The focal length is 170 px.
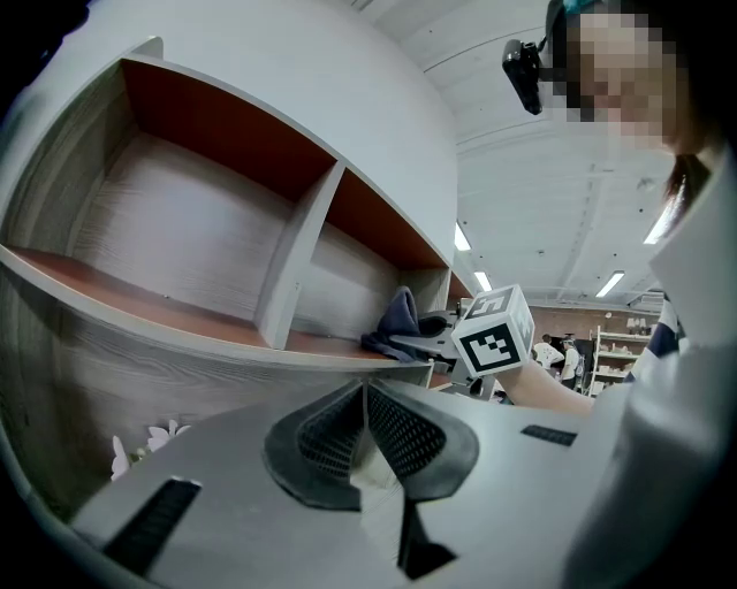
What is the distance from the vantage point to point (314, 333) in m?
0.301

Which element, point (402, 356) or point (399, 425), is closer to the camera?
point (399, 425)

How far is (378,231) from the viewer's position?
11.84 inches

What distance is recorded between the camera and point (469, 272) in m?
3.782

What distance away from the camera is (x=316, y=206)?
0.157 metres

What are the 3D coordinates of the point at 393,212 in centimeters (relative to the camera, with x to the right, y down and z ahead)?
(3.8, -11.9, 23.5)

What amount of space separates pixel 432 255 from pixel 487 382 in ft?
0.812

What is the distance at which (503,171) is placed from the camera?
1.299 metres

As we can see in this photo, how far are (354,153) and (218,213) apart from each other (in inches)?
12.08

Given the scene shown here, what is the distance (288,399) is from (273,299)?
0.119 metres

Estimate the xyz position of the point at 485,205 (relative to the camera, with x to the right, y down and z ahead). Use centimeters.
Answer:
(155.0, -117.1, 186.4)

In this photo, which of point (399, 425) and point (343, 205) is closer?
point (399, 425)

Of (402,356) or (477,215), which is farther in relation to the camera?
(477,215)

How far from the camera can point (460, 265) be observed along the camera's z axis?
11.419 ft

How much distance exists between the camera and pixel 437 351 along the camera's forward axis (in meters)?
0.208

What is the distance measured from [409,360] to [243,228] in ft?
1.043

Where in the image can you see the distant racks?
(625, 350)

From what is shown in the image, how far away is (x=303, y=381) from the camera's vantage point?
0.282 meters
